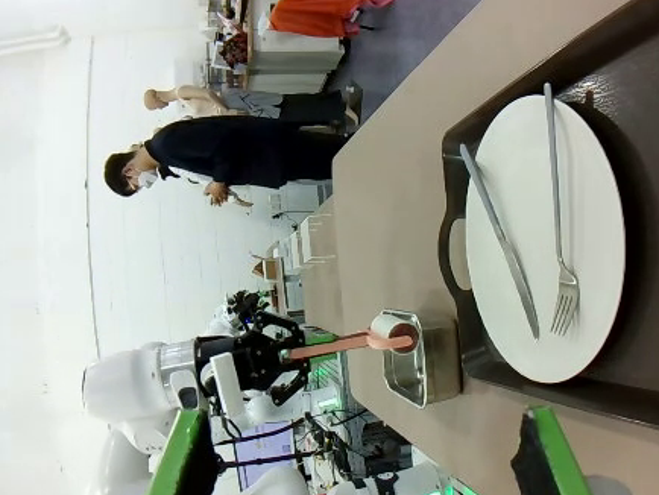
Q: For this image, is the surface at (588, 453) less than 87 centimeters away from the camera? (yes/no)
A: yes
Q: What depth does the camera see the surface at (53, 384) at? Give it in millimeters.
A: About 3755 millimeters.
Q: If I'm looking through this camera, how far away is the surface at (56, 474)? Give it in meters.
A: Close to 3.711 meters.
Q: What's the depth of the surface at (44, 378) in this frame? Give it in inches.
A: Its depth is about 147.4 inches.
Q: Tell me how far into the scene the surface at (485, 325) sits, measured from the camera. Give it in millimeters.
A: Approximately 570 millimeters.
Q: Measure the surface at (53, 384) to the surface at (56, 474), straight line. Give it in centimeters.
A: About 72.7 centimeters, straight-line.
